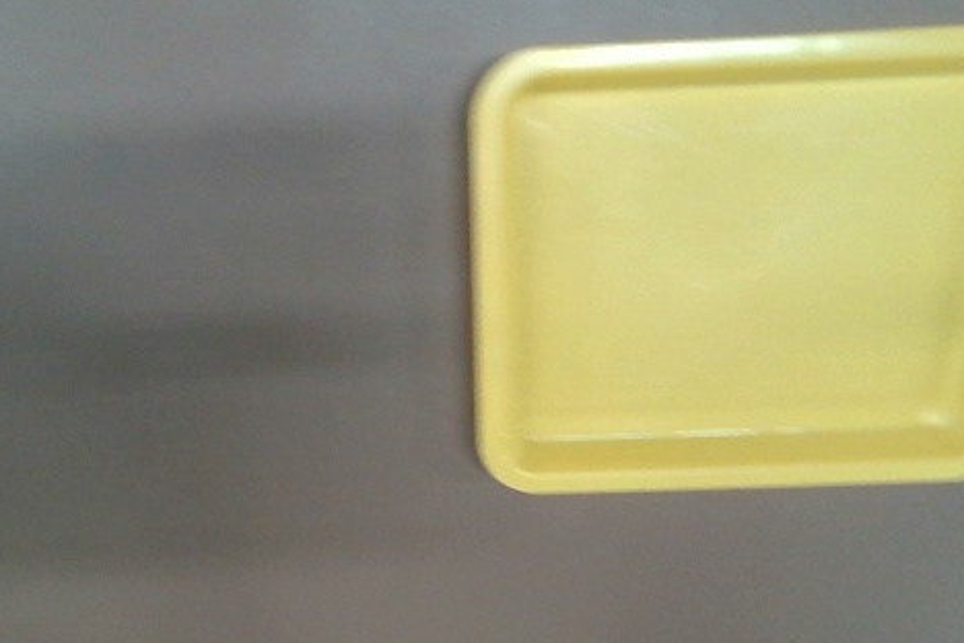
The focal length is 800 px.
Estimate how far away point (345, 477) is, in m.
0.538
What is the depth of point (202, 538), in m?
0.559
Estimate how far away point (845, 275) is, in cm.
47.5
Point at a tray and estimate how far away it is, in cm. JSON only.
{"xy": [767, 258], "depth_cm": 47.4}
